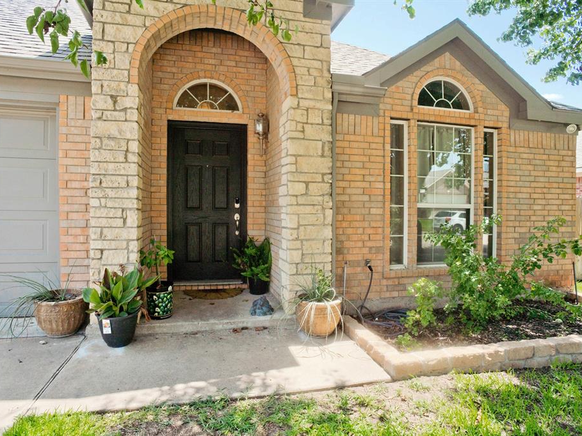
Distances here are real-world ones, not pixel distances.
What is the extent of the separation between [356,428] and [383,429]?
0.57ft

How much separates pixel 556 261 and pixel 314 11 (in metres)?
5.12

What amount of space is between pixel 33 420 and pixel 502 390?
11.0 ft

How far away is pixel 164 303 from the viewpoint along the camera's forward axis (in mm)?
3966

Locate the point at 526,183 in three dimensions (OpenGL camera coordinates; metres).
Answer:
(3.55, 0.53, -5.41)

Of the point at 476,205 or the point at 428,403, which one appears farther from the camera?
the point at 476,205

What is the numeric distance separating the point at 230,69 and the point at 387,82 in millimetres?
2227

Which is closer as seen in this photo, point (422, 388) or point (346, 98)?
point (422, 388)

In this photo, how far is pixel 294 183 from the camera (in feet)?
13.4

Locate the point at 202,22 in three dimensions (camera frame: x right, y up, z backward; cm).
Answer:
(-101, 224, -408)

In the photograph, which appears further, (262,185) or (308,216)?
(262,185)

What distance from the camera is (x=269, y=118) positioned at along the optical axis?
5.07 m

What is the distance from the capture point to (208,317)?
408 centimetres

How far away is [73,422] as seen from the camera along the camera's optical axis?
2261 millimetres

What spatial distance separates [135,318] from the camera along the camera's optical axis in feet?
11.4

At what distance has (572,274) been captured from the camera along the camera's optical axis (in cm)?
573

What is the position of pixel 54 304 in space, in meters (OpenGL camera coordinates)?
(-2.38, -0.87, -3.58)

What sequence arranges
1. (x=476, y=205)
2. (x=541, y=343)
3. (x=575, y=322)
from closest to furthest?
(x=541, y=343) → (x=575, y=322) → (x=476, y=205)

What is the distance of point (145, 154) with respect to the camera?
4.38m

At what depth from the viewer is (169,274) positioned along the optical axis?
5.12m

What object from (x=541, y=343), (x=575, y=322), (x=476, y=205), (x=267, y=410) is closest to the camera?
(x=267, y=410)

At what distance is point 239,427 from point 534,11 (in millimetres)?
6959

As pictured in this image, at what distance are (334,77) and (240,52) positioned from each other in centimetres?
171
